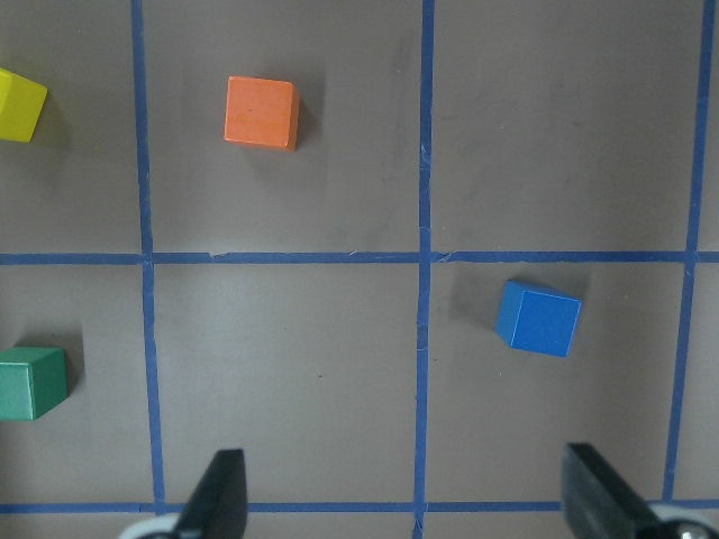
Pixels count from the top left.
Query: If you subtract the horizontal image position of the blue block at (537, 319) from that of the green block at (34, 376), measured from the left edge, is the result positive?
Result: No.
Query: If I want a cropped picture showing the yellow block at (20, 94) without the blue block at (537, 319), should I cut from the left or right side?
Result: Right.
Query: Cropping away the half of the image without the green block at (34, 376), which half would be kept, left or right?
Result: Left.
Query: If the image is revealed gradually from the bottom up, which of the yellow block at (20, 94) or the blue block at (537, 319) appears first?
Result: The blue block.
